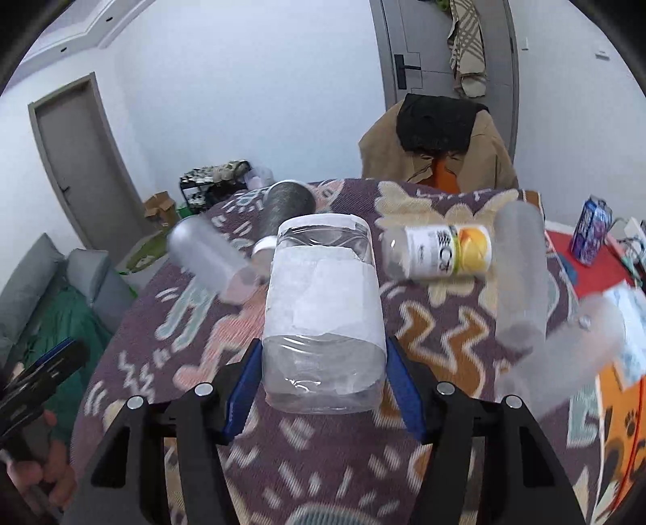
[INFO] measured depth of the surface at <458, 467>: 4.0 centimetres
[INFO] more remote of the patterned tabletop located at <323, 456> and the surface at <132, 387>: the surface at <132, 387>
[INFO] sensor-to-surface at <158, 309> distance: 31.5 centimetres
[INFO] the surface at <358, 427> observed depth: 18.5 centimetres
[INFO] viewer distance to the surface at <166, 205>: 211.5 centimetres
